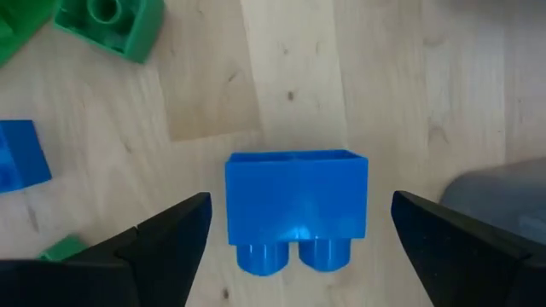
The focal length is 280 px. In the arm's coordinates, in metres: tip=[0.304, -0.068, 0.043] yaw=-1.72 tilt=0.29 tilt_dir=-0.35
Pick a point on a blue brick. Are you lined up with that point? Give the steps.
Blue brick: pixel (297, 210)
Where the gripper would land: (299, 199)
Error right in the picture ~ -0.001 m
Error up in the picture ~ -0.004 m
Picture right, in the arm's axes = (cos(yaw), sin(yaw)) = (cos(-1.72), sin(-1.72)) = (-0.149, -0.989)
Picture up, in the arm's axes = (-sin(yaw), cos(yaw)) = (0.989, -0.149)
Move = error right * picture right + error up * picture up = -0.001 * (-0.149, -0.989) + (-0.004) * (0.989, -0.149) = (-0.004, 0.002) m
New position = tip + move = (0.304, -0.068) + (-0.004, 0.002) = (0.300, -0.066) m
Length of the move = sqrt((-0.004)**2 + 0.002**2) = 0.004 m
Lined up (within 0.02 m)? 0.004 < 0.02, so yes
